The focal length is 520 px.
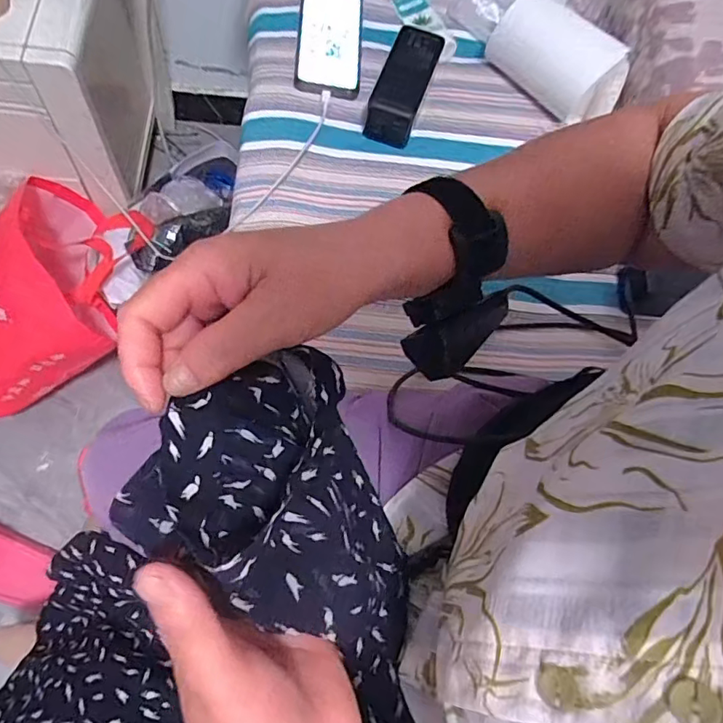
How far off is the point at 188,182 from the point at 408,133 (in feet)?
1.448

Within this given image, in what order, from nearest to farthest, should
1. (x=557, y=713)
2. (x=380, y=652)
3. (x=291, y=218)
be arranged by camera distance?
1. (x=557, y=713)
2. (x=380, y=652)
3. (x=291, y=218)

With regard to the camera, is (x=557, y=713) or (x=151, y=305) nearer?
(x=557, y=713)

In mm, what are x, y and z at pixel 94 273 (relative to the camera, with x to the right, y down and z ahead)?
(-433, -141, 808)

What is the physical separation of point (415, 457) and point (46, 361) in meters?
0.671

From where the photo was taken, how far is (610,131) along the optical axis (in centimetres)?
30.7

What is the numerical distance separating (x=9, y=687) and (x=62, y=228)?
0.757 metres

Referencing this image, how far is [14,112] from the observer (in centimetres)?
71.5

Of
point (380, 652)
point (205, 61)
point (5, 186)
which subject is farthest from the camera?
point (205, 61)

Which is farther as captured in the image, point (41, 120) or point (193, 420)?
point (41, 120)

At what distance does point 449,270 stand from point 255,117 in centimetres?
43.3

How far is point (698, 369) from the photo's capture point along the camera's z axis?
0.188 meters

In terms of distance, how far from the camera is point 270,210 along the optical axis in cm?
55.3

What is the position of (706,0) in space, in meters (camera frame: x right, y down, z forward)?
(0.370, -0.390, 0.616)

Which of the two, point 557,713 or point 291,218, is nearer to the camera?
point 557,713

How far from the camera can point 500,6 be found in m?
0.680

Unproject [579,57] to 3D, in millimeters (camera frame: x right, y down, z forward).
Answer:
(244, -344, 630)

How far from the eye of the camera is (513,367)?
0.554 m

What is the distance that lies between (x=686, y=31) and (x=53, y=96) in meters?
0.766

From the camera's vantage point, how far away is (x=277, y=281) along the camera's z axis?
220 mm

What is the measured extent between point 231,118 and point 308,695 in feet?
4.231

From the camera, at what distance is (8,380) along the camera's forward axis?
0.799 m

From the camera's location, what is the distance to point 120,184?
2.757 feet
